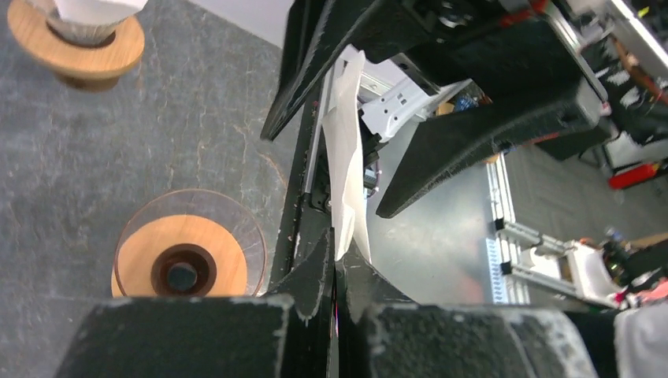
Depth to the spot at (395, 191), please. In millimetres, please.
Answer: Close to 213 mm.
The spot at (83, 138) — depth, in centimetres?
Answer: Approximately 46.3 cm.
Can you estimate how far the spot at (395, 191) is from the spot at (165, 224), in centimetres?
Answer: The distance is about 24.3 cm.
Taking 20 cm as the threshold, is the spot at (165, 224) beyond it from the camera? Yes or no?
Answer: yes
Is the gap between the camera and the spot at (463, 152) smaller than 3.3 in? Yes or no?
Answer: no
